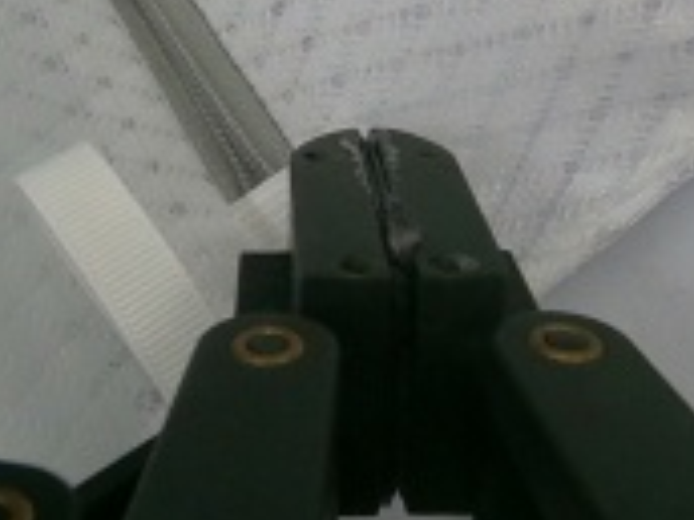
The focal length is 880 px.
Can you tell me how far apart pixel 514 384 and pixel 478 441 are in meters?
0.012

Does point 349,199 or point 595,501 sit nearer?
point 595,501

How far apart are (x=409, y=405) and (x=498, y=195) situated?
0.097 ft

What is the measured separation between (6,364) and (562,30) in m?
0.071

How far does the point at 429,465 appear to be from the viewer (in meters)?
0.077

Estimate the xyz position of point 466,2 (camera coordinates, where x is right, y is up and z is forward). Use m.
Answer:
(0.014, 0.030, 0.102)

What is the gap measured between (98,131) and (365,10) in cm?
3.5

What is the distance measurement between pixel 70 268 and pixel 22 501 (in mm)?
37

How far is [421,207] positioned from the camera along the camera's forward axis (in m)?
0.081

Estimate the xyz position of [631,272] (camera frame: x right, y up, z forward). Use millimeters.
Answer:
(32, -1, 100)

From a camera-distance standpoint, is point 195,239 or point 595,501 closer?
point 595,501

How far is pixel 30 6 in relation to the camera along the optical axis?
0.372 ft

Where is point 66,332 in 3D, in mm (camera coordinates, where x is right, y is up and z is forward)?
(-30, -8, 93)

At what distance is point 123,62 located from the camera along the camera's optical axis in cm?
11.1

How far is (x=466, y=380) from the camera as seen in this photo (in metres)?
0.075

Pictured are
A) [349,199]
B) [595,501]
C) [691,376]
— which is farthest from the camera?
[691,376]

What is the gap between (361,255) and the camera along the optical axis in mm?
76

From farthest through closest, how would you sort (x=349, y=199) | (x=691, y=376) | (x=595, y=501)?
1. (x=691, y=376)
2. (x=349, y=199)
3. (x=595, y=501)

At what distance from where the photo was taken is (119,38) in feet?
0.370

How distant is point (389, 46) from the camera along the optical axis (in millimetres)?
102

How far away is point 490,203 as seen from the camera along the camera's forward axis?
9.5 centimetres

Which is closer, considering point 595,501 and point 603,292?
point 595,501

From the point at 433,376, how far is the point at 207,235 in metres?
0.035
